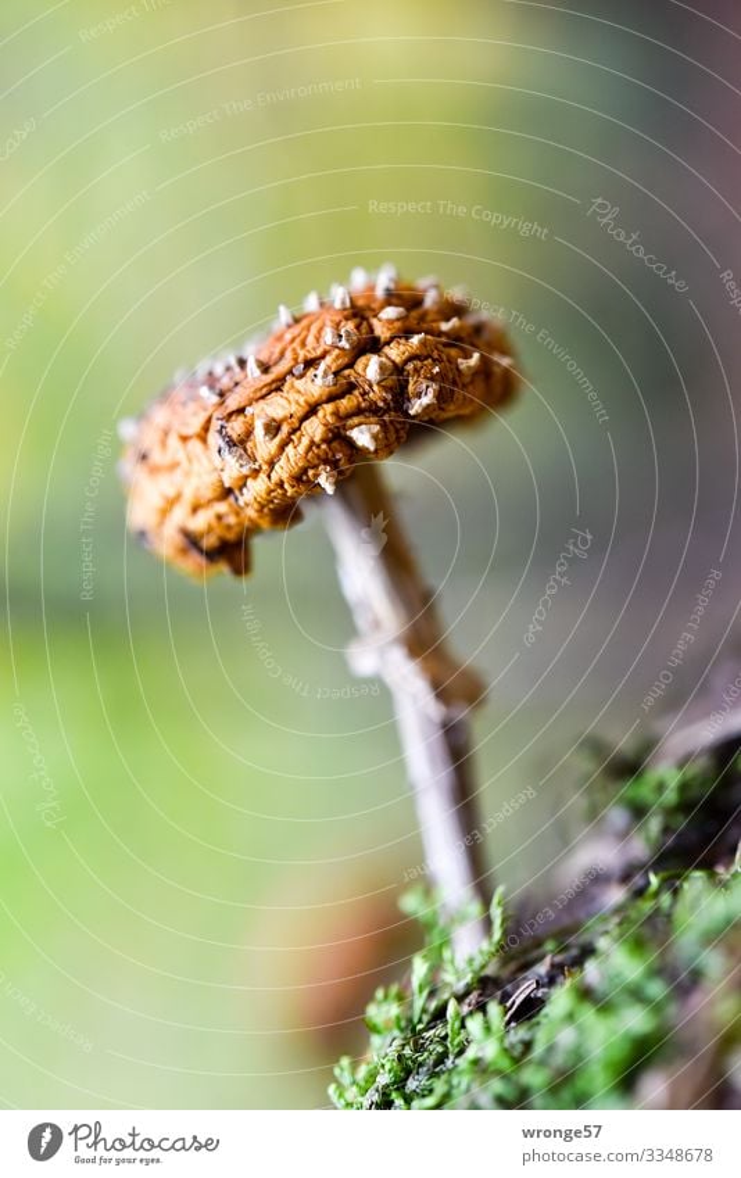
The photo places the white mushroom stem at (x=414, y=684) at a depth of 5 in.
Measured along its longest side, the white mushroom stem at (x=414, y=684) is about 2 in.
